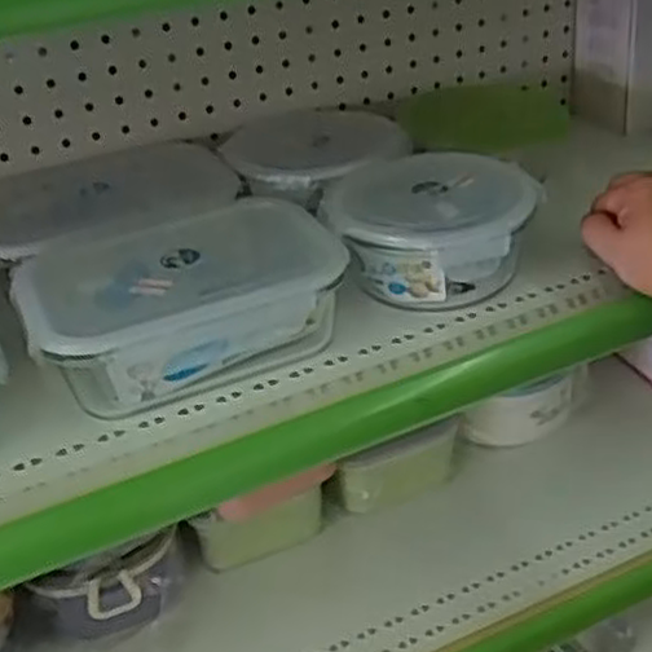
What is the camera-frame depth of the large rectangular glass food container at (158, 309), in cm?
63.1
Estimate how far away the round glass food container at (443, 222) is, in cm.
68.5
